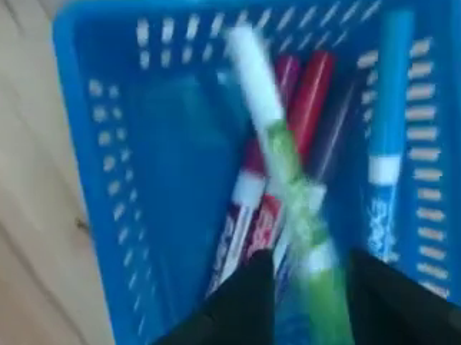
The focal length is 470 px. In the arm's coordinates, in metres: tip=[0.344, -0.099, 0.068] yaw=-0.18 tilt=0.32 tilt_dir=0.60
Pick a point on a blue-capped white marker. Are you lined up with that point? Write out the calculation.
Blue-capped white marker: pixel (388, 116)
Going straight down, the gripper lands at: (252, 210)
Gap right in the picture ≈ 0.041 m
Gap up in the picture ≈ 0.035 m
Picture right, in the arm's axes = (cos(yaw), sin(yaw)) = (cos(-0.18), sin(-0.18)) = (0.984, -0.179)
Picture up, in the arm's axes = (-sin(yaw), cos(yaw)) = (0.179, 0.984)
Move = gap right · picture right + gap up · picture up = 0.041 · (0.984, -0.179) + 0.035 · (0.179, 0.984) = (0.047, 0.027) m
Goal = tip + move = (0.344, -0.099) + (0.047, 0.027) = (0.391, -0.072) m
Distance to move = √(0.047² + 0.027²) = 0.054 m
Lined up (within 0.02 m)? 0.054 ≥ 0.02, so no
